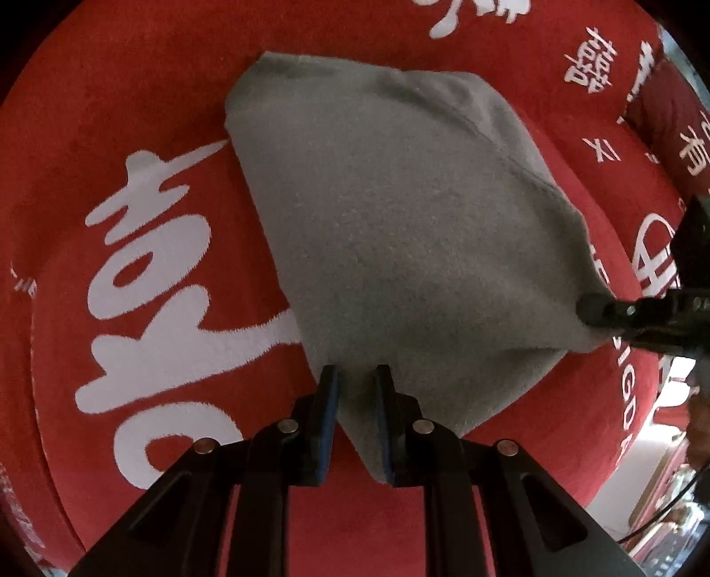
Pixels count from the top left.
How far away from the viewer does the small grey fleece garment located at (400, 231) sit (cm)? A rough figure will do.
15 cm
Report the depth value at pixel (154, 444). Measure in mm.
130 mm
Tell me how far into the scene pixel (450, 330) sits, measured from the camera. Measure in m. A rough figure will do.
0.14 m
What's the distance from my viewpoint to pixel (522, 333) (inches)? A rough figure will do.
6 in
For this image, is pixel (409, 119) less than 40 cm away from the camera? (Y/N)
Y
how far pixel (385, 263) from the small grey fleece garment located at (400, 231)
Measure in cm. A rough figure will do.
2 cm
